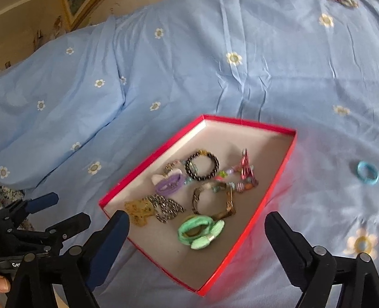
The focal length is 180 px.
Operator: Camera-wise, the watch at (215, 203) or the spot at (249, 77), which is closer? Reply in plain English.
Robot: The watch at (215, 203) is nearer the lens.
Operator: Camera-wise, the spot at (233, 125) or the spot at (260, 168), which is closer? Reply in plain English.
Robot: The spot at (260, 168) is nearer the lens.
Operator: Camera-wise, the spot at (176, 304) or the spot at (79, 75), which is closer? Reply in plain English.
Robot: The spot at (176, 304) is nearer the lens.
